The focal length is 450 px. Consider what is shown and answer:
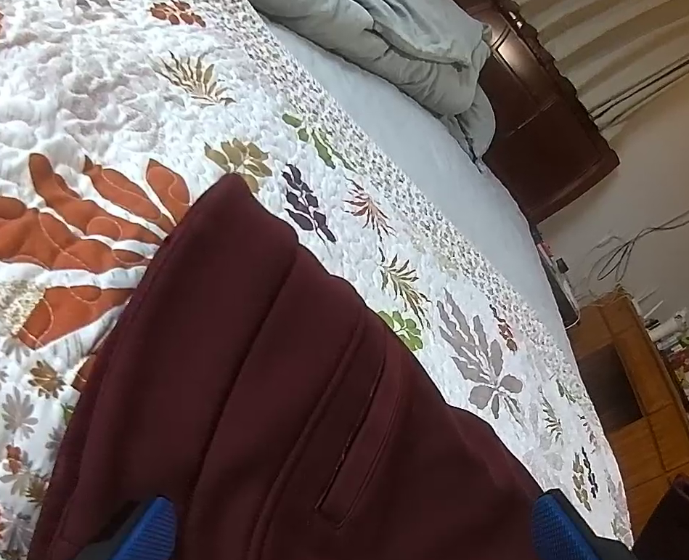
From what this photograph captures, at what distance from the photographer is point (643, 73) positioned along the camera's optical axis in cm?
154.9

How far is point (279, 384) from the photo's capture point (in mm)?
155

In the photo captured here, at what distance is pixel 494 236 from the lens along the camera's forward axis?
1012mm

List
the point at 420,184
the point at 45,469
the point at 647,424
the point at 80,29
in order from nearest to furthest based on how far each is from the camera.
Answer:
the point at 45,469 < the point at 80,29 < the point at 420,184 < the point at 647,424

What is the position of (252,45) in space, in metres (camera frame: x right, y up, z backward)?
(-0.120, 0.317, -0.529)

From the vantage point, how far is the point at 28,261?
13.8 cm

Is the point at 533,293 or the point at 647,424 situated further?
the point at 647,424

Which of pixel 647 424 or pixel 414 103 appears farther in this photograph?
pixel 647 424

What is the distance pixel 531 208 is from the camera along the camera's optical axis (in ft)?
6.425

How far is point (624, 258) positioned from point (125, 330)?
2.602 m

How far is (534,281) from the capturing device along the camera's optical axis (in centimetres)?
114.8

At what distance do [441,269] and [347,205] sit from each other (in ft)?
0.612

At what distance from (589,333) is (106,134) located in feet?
8.257

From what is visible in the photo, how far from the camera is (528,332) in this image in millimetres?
739

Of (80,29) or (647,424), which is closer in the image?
(80,29)

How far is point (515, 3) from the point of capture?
153.7 centimetres

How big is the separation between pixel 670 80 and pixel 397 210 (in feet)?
6.304

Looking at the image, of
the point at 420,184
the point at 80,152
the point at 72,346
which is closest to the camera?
the point at 72,346

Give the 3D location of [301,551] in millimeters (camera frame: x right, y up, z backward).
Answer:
(-17, -100, -144)

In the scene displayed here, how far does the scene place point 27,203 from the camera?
0.485 feet

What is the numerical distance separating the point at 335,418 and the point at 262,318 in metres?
0.049

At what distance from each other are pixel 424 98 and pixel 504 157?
78.7 centimetres

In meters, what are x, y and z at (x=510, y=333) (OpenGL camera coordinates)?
(0.242, -0.073, -0.622)
